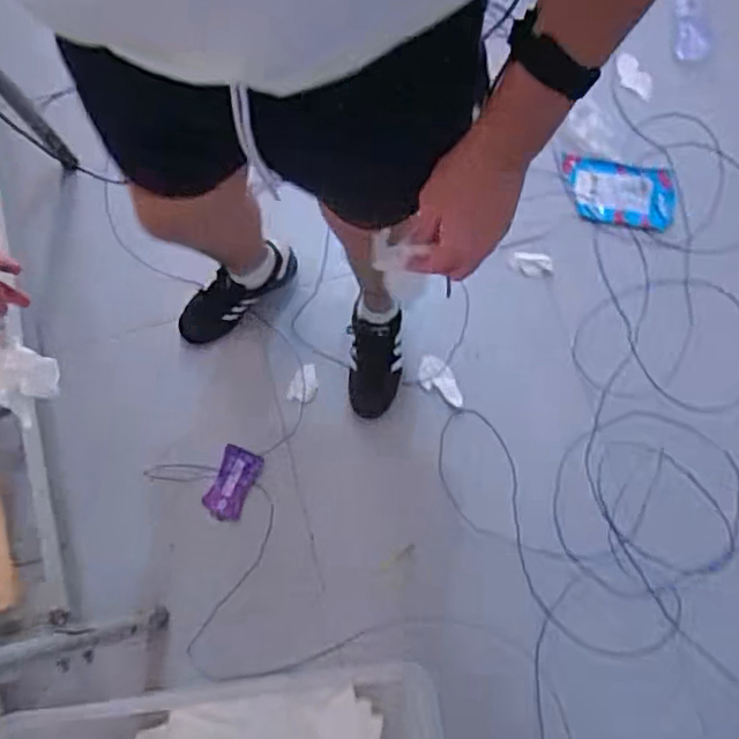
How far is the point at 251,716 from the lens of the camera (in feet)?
4.300

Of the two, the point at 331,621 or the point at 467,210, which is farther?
the point at 331,621

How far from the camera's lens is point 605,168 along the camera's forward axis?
160.8cm

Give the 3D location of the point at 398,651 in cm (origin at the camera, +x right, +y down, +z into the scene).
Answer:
(5.4, 51.6, 130.2)

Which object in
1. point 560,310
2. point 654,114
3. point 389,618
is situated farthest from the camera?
point 654,114

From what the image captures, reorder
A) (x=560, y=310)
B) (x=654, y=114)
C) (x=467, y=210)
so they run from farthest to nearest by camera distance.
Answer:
(x=654, y=114)
(x=560, y=310)
(x=467, y=210)

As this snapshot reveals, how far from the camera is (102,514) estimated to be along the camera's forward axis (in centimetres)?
139.9

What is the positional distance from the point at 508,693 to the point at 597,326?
0.744 meters

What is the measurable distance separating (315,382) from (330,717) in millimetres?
624

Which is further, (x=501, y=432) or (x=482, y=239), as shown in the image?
(x=501, y=432)

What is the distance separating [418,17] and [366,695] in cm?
114.8

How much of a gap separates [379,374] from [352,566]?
37.7cm

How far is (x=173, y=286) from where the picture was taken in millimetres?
1487

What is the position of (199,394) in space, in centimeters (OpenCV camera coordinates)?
(-34.4, 5.0, 144.0)

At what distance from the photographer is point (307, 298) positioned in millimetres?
1496

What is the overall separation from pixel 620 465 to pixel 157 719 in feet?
3.246

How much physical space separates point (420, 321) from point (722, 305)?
64.2 centimetres

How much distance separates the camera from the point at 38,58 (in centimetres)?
145.7

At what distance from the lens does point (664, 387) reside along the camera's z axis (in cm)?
145.8

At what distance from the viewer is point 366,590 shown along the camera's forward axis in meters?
1.341

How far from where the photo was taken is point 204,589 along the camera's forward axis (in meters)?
1.349

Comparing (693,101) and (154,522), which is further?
(693,101)

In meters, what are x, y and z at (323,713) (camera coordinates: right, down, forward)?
(-0.083, 0.624, 1.292)
